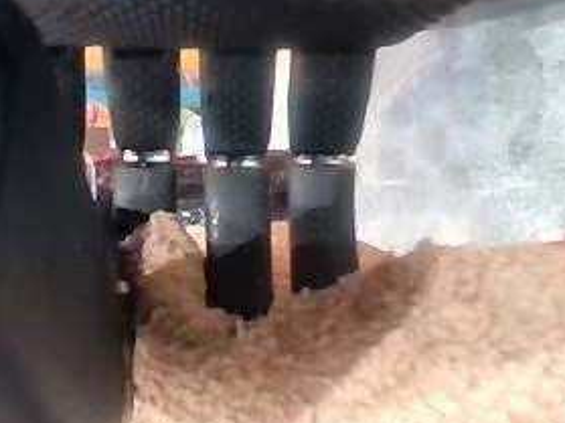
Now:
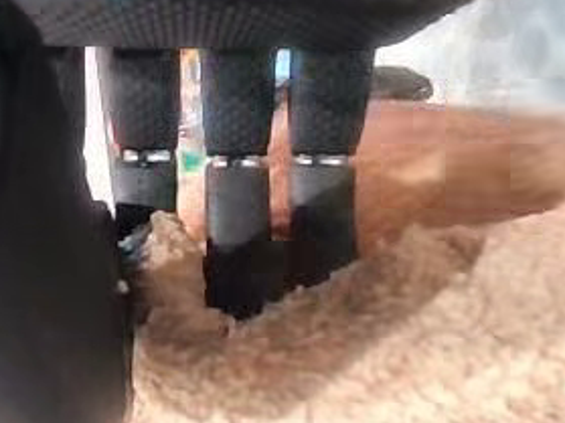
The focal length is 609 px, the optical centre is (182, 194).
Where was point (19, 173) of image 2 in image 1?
on the gripper
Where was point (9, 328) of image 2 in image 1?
on the gripper
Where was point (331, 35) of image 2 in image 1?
on the gripper
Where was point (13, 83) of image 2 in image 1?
on the gripper
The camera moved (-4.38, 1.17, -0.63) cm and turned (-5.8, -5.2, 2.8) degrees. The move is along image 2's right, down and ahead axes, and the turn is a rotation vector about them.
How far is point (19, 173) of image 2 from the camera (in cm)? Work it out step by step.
In image 1: it moves with the camera, so can't triangulate
Estimated depth ≈ 6.6 cm
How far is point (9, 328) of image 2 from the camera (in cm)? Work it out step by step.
In image 1: it moves with the camera, so can't triangulate
Estimated depth ≈ 7.2 cm
